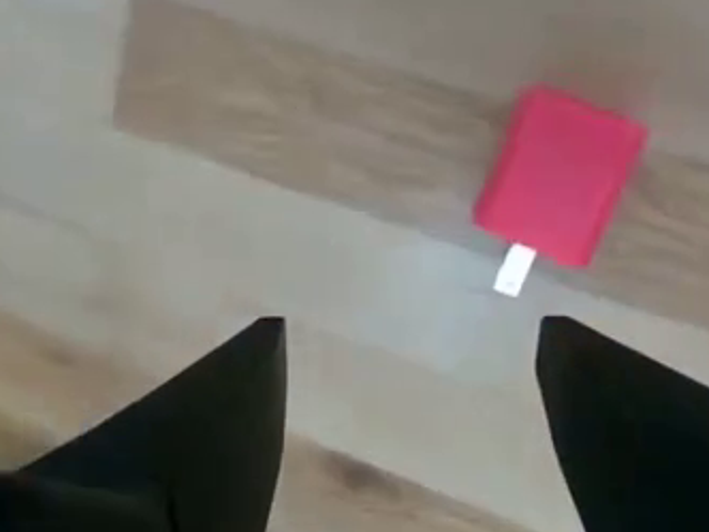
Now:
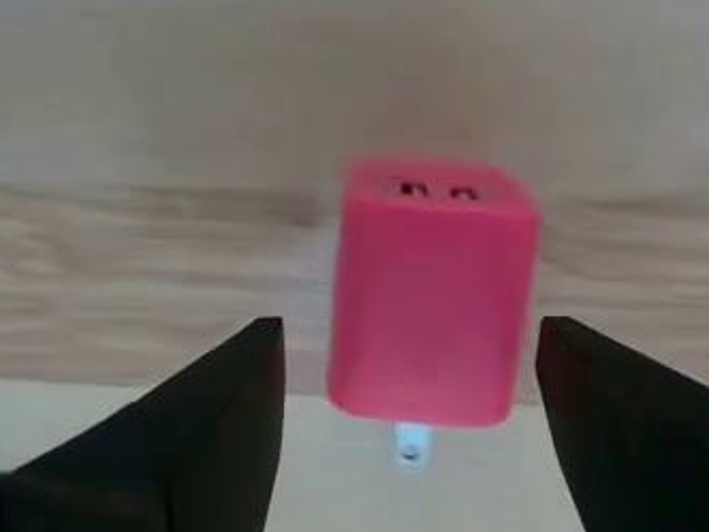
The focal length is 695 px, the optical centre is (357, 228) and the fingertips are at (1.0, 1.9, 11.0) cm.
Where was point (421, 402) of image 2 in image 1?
[532, 239]
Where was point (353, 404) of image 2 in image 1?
[487, 225]
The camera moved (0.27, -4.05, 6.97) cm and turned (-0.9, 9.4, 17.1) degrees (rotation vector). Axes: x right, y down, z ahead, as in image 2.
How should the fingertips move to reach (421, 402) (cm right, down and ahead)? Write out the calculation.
Same point in image 1: (532, 239)
Lens distortion: small
With the camera's turn undone = (532, 239) rotated by (0.9, -9.4, -17.1) degrees = (410, 194)
Shift in y = 194 − 402 = -208 px
Pixels from centre = 194 − 228 = -34 px
Depth = (focal length × move down − pixels from centre × move ahead) / shift = (695 × (-4.05) − (-34) × 6.97) / (-208) = (-2814.75 − (-236.98)) / (-208) = -2577.77 / (-208) = 12.4 cm
Right of the camera = (x − centre x) × depth / focal length = (421 − 357) × 12.4 / 695 = 1.1 cm
Down from the camera = (y − centre y) × depth / focal length = (402 − 228) × 12.4 / 695 = 3.1 cm
From the fingertips = (right, down, depth) − fingertips = (1.1, 3.1, 12.4) − (1.0, 1.9, 11.0) = (0.1, 1.2, 1.4) cm
Is that point where the fingertips would close? maybe
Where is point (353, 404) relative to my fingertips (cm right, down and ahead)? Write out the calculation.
Same point in image 1: (487, 225)
Lens distortion: small
With the camera's turn undone = (487, 225) rotated by (0.9, -9.4, -17.1) degrees = (365, 194)
Shift in y = 194 − 404 = -210 px
Pixels from centre = 194 − 228 = -34 px
Depth = (focal length × move down − pixels from centre × move ahead) / shift = (695 × (-4.05) − (-34) × 6.97) / (-210) = (-2814.75 − (-236.98)) / (-210) = -2577.77 / (-210) = 12.3 cm
Right of the camera = (x − centre x) × depth / focal length = (353 − 357) × 12.3 / 695 = -0.1 cm
Down from the camera = (y − centre y) × depth / focal length = (404 − 228) × 12.3 / 695 = 3.1 cm
From the fingertips = (right, down, depth) − fingertips = (-0.1, 3.1, 12.3) − (1.0, 1.9, 11.0) = (-1.1, 1.2, 1.3) cm
Is that point where the fingertips would close? maybe
